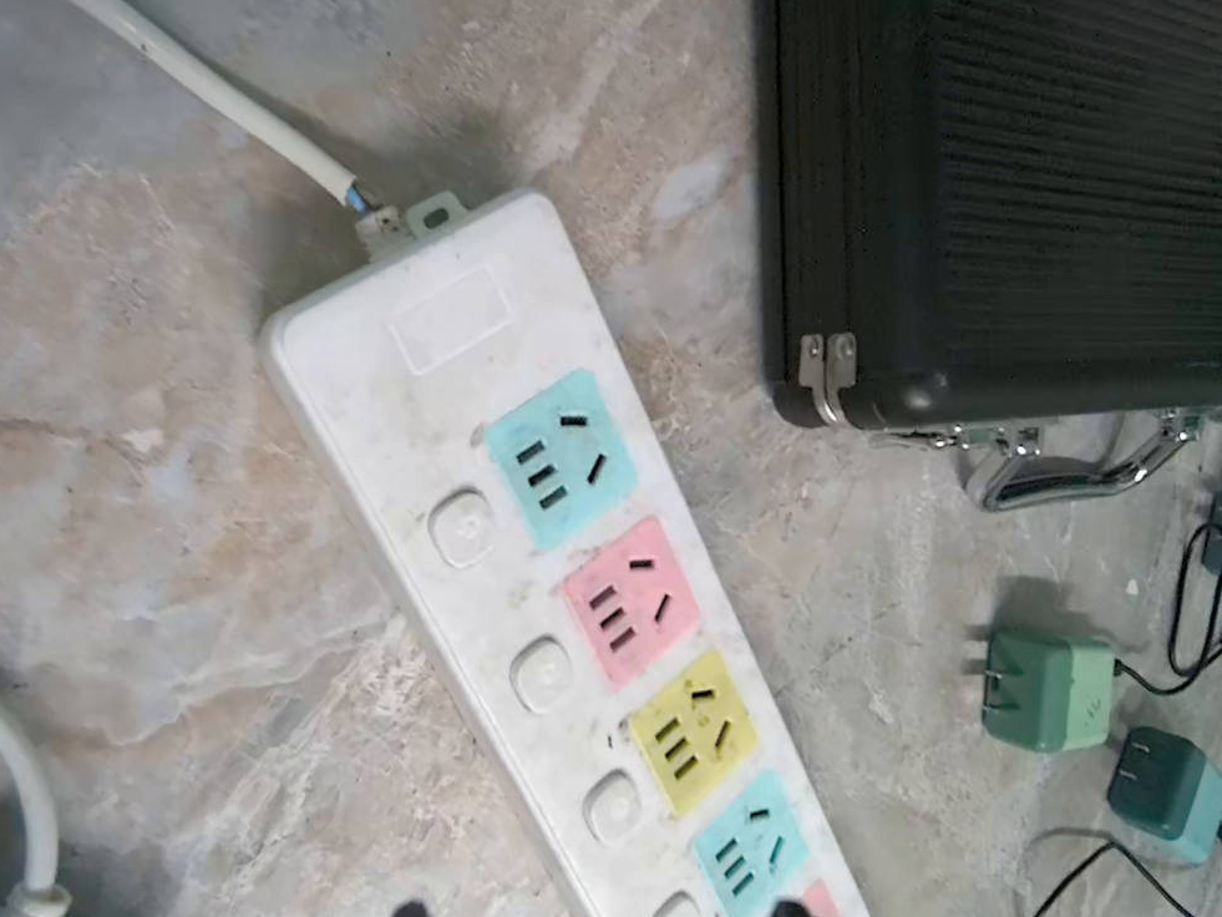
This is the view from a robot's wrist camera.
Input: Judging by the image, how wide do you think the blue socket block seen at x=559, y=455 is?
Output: 1.3 inches
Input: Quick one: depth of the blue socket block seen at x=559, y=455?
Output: 8.6 inches
